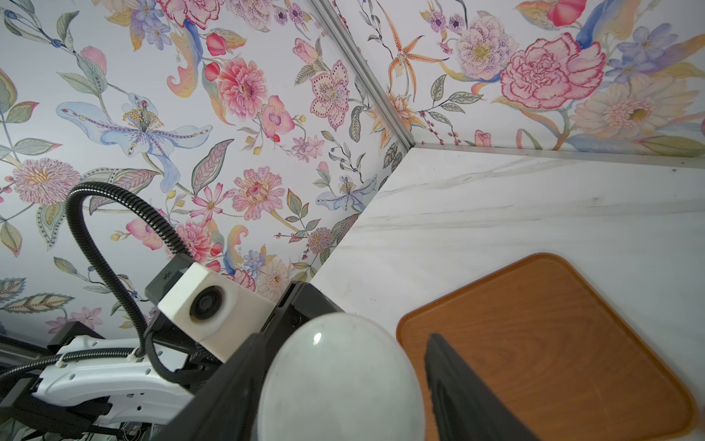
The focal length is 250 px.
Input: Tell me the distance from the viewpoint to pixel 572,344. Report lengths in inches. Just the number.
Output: 12.9
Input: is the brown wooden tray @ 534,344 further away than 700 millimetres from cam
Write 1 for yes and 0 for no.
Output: 0
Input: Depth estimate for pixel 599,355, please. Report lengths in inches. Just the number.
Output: 12.1
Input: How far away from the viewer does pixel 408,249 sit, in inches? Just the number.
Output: 24.0
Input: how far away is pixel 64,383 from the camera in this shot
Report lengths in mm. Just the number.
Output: 271
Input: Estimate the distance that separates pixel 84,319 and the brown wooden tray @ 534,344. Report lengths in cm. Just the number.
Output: 93.5
